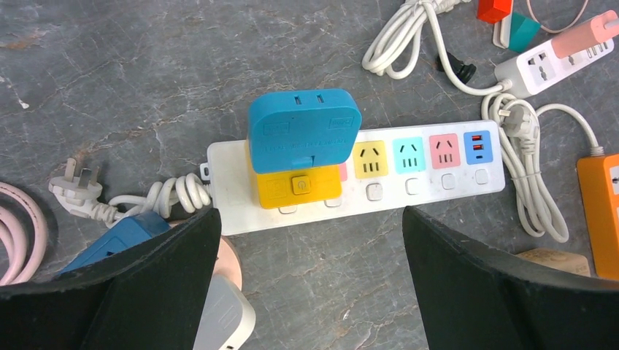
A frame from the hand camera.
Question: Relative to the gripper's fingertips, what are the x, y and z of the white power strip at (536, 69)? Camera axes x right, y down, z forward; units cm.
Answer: (25.5, -14.0, 20.7)

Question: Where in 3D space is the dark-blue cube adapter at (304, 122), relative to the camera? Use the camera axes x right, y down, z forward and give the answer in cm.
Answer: (-0.6, -2.9, 17.2)

